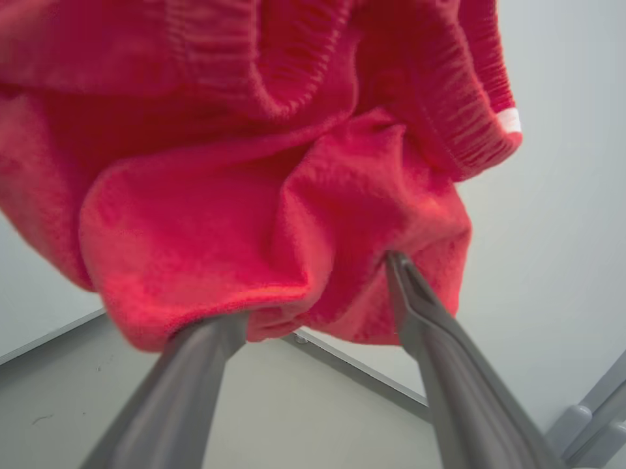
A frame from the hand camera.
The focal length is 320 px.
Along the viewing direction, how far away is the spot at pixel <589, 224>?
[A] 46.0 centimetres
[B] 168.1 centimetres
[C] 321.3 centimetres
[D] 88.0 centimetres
[A]
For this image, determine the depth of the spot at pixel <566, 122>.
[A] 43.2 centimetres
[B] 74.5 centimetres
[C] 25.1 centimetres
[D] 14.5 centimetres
[A]
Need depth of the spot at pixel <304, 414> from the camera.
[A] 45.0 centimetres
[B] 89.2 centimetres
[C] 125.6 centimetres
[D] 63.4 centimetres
[D]
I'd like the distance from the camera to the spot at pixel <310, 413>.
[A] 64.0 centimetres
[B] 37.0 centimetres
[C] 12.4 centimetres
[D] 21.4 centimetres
[A]
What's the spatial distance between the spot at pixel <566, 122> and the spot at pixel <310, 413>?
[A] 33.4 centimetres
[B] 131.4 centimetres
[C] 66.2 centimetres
[C]
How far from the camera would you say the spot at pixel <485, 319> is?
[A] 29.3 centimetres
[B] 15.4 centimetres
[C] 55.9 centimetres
[C]
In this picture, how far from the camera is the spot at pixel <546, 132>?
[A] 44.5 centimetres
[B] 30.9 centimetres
[A]
